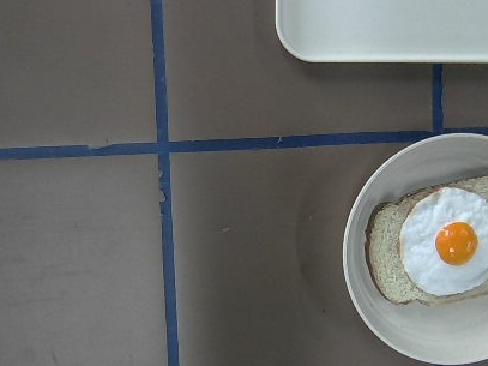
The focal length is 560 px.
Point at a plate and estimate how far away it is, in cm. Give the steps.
Pixel: (469, 330)
Edge pixels: (456, 133), (456, 364)
Span in pixels = 364 − 133 = 231 px
Actual span ≈ 20.0 cm
Distance = focal length × actual span / span in pixels = 560 × 20.0 / 231 = 48.5 cm
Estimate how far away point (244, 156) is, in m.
0.483
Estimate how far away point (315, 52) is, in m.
0.473
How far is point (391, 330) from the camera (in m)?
0.487
